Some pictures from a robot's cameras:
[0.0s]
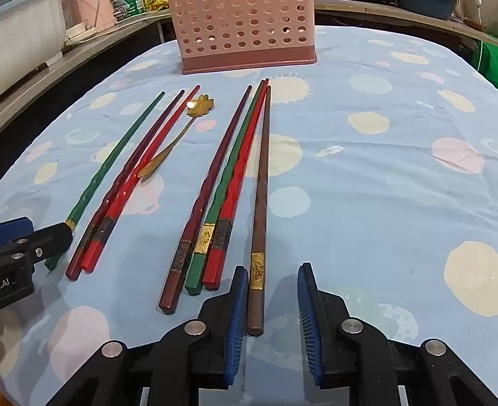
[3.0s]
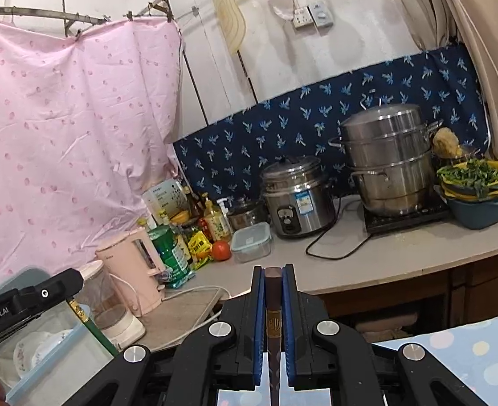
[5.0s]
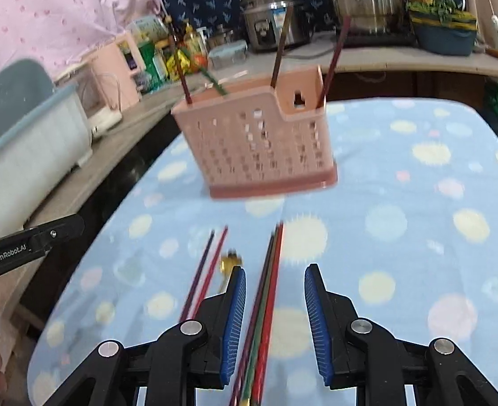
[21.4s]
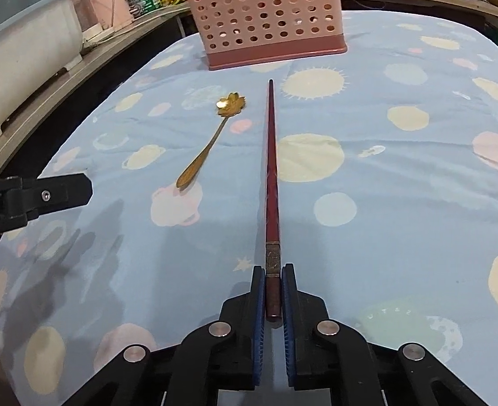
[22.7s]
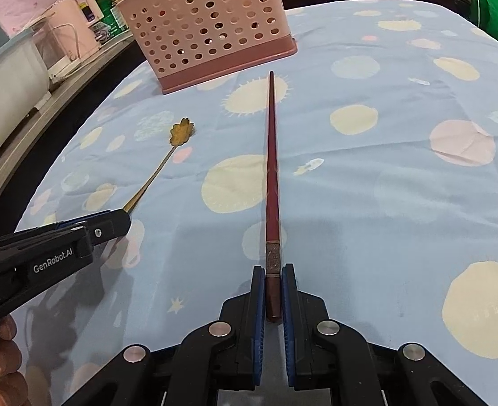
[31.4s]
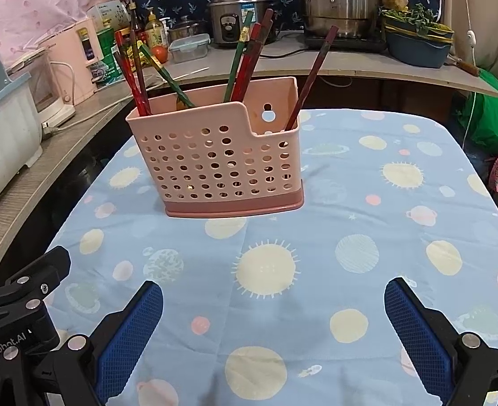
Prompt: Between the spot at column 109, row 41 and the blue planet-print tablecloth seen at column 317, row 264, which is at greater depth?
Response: The spot at column 109, row 41

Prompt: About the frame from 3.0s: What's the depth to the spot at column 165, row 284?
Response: 923 mm

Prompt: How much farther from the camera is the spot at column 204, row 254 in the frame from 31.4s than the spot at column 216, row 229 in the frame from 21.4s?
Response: 144 mm

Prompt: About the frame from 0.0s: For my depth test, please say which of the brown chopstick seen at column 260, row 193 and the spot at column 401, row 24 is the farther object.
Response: The spot at column 401, row 24

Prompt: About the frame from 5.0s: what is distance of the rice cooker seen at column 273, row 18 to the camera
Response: 844 mm

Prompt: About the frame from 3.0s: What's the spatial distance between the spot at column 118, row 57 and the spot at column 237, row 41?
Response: 535 mm

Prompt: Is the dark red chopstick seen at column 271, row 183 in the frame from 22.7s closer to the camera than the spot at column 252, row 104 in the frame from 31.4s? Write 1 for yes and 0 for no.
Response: 1

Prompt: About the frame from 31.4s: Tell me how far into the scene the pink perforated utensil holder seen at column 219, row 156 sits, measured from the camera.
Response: 290 mm

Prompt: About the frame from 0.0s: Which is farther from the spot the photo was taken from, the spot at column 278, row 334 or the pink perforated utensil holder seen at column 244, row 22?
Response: The pink perforated utensil holder seen at column 244, row 22

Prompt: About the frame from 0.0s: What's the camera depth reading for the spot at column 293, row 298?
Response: 120 mm

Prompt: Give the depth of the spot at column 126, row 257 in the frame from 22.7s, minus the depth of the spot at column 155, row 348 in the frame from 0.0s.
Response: 103 mm

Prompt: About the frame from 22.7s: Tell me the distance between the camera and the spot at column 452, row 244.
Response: 104 mm

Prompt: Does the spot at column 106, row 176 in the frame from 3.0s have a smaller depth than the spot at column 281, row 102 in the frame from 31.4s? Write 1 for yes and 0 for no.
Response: 0

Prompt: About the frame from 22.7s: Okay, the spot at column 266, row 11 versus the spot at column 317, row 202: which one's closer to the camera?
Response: The spot at column 317, row 202

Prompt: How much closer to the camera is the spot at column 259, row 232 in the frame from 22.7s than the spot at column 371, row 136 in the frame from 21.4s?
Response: 31 mm

